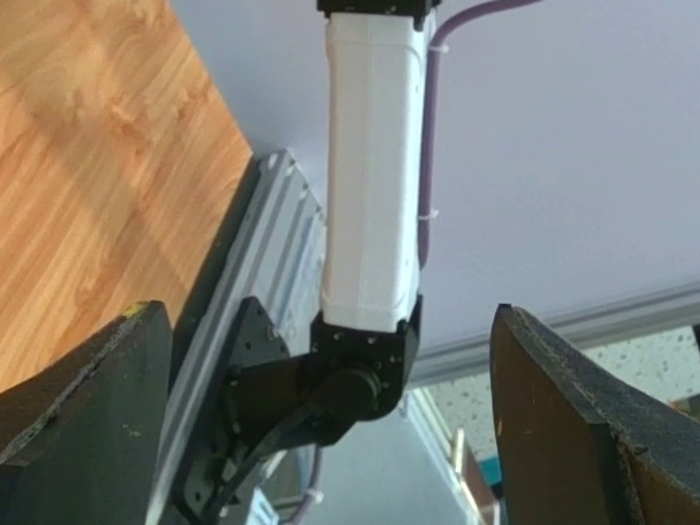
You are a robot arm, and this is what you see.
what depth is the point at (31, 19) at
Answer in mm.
534 mm
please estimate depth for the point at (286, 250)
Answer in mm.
791 mm
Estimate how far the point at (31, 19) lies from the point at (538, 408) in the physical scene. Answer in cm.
51 cm
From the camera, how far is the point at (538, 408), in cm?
11 cm
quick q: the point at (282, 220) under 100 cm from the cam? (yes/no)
yes
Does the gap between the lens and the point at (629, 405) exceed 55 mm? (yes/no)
yes
